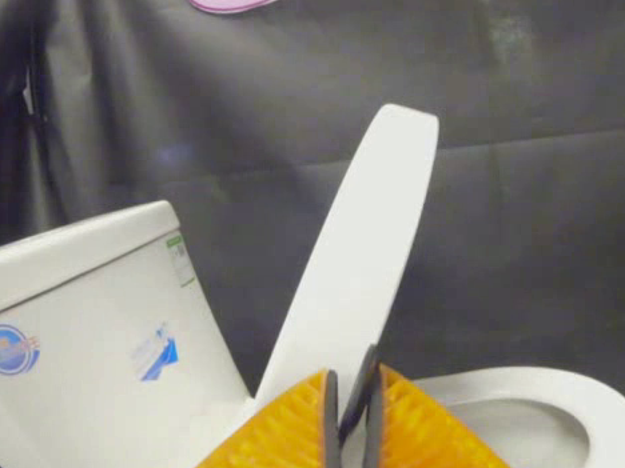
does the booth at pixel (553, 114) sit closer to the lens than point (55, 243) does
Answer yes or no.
No.
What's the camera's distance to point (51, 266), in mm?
297 millimeters.
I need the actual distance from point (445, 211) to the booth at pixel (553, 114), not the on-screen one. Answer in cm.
25 centimeters.
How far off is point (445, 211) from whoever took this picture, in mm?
656 millimeters.
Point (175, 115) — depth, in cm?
72 centimeters.
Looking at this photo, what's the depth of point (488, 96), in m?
0.60 meters.
